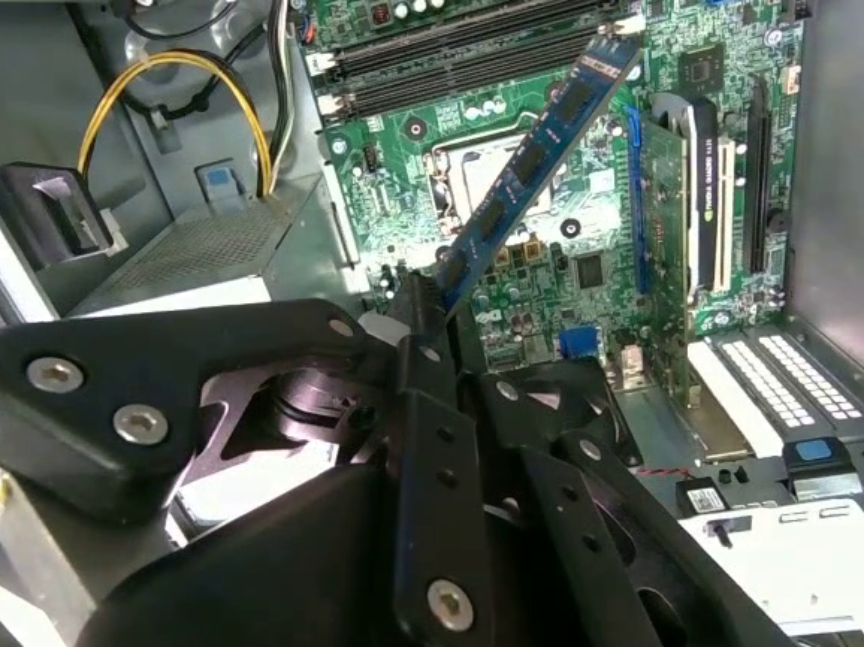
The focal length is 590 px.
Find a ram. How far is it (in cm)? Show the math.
Pixel: (547, 141)
Edges: (440, 289), (622, 39)
Apparent size = sqrt((622 - 440)**2 + (289 - 39)**2) = 309 px
Actual size ~ 7.3 cm
Distance = focal length * actual size / apparent size = 590 * 7.3 / 309 = 13.9 cm
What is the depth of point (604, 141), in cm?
31.7
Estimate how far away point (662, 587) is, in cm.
9.7
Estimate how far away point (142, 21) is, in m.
0.304
